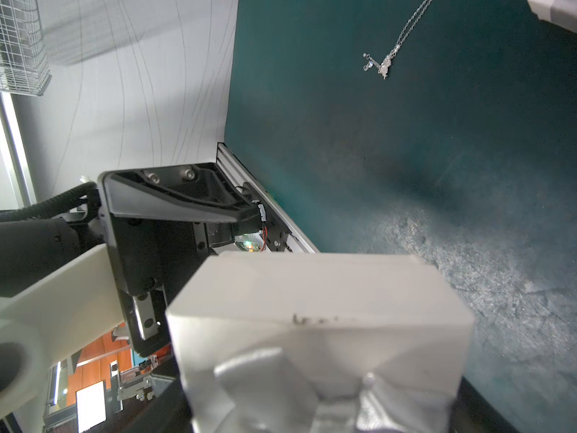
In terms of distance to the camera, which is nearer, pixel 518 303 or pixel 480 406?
pixel 480 406

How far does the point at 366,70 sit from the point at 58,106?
0.604 meters

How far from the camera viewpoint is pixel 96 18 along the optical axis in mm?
484

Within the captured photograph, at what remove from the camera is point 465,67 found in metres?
0.202

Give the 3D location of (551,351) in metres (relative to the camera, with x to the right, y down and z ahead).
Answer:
(0.204, 0.098, 0.170)

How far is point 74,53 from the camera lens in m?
0.498

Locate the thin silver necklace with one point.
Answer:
(386, 65)

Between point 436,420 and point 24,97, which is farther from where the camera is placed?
point 24,97

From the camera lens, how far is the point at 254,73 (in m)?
0.520

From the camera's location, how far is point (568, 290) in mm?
159

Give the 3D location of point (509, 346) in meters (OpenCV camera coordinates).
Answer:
(0.190, 0.104, 0.192)

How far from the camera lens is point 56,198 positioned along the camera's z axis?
183 millimetres

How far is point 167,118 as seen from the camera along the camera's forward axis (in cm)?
62.7

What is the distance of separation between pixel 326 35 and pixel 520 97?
26.2 cm

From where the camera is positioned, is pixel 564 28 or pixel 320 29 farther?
pixel 320 29

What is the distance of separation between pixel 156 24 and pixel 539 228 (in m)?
0.697

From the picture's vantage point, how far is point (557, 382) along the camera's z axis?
0.552 feet

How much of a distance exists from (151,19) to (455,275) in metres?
0.680
